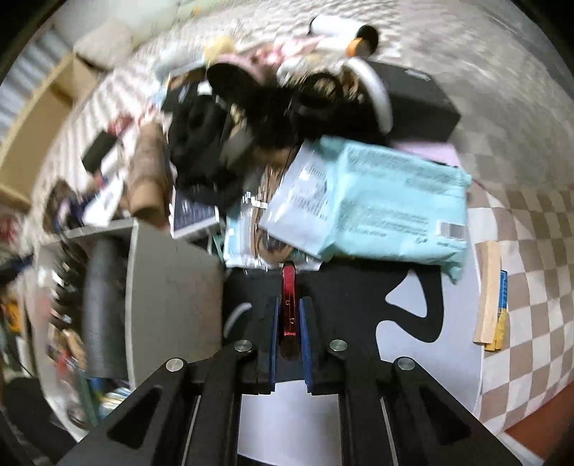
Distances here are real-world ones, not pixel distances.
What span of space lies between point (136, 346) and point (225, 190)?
0.14m

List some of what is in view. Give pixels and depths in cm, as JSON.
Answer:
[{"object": "slim red packet", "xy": [289, 305], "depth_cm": 11.6}, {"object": "black-and-white sheet", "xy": [359, 305], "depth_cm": 16.7}, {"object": "mint wipes pack", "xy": [391, 201], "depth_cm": 15.0}, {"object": "grey open box", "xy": [172, 286], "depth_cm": 12.0}]

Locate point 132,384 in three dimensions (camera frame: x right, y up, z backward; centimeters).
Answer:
(-7.8, -6.7, -7.6)

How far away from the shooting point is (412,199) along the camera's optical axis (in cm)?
14.8

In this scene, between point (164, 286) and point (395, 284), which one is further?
point (395, 284)

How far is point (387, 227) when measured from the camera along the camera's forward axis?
0.490ft

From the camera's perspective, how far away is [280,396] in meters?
0.16

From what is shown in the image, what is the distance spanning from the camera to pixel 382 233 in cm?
14.9

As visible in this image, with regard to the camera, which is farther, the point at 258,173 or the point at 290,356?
the point at 258,173

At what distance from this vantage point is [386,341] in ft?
0.52

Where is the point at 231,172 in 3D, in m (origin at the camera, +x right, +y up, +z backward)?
(-0.048, 0.064, -0.173)

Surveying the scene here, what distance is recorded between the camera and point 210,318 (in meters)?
0.16

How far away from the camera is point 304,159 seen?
170mm

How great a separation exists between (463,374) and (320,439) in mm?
136

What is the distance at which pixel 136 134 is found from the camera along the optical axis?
30.0 cm

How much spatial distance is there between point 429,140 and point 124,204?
380mm

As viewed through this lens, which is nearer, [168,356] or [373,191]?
[168,356]

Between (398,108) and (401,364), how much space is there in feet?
0.64
